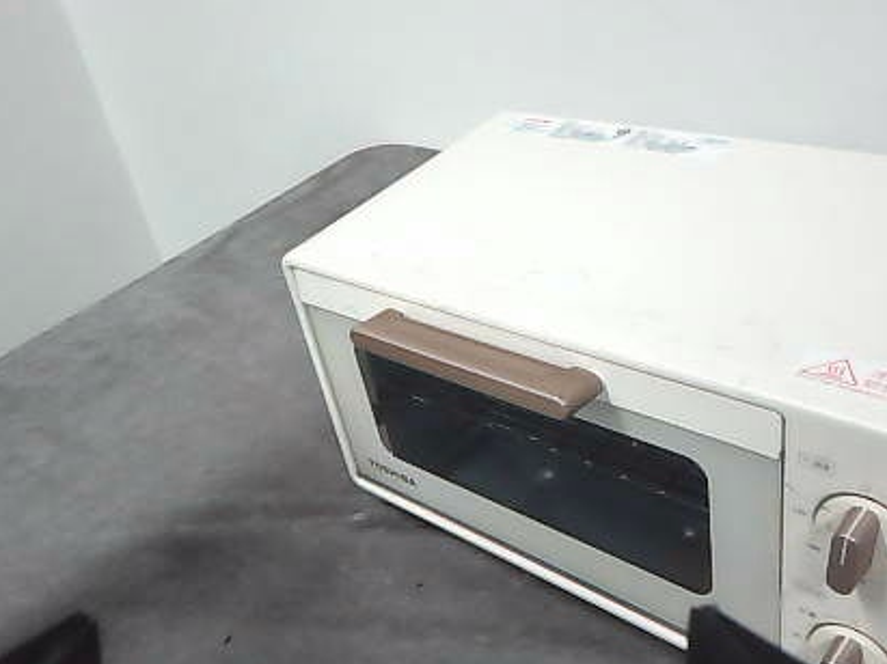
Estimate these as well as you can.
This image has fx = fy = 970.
[INFO] the cream-white boxy toaster oven at x=680, y=369 L/R: right
[INFO] the cream-white boxy toaster oven at x=680, y=369 depth value: 392 mm
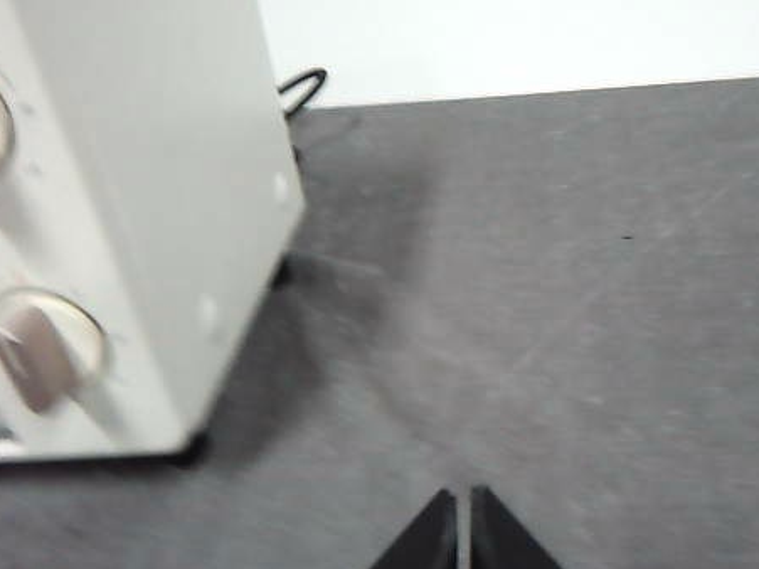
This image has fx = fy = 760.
[INFO] the cream-white boxy toaster oven at x=106, y=202 L/R: left
[INFO] the cream-white boxy toaster oven at x=106, y=202 depth value: 230 mm
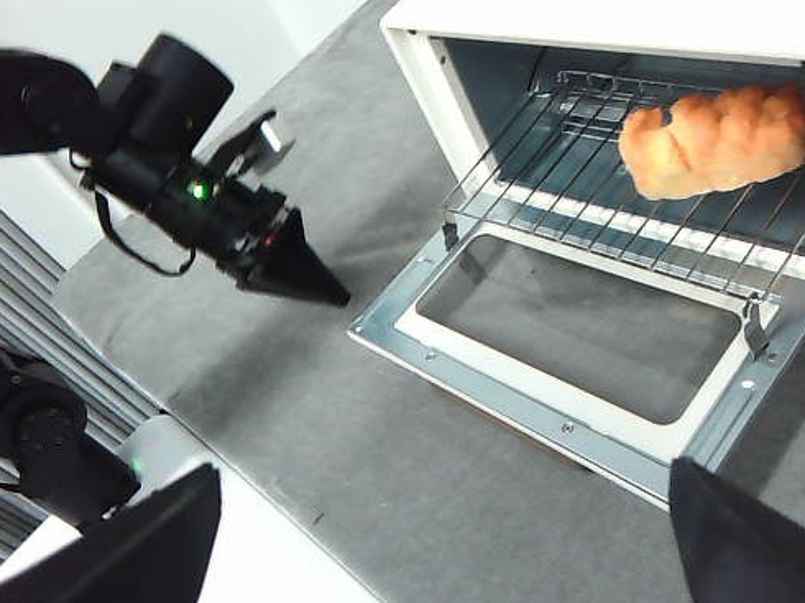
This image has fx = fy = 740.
[INFO] the cream-white boxy toaster oven at x=616, y=324 L/R: right
[INFO] the cream-white boxy toaster oven at x=616, y=324 depth value: 525 mm
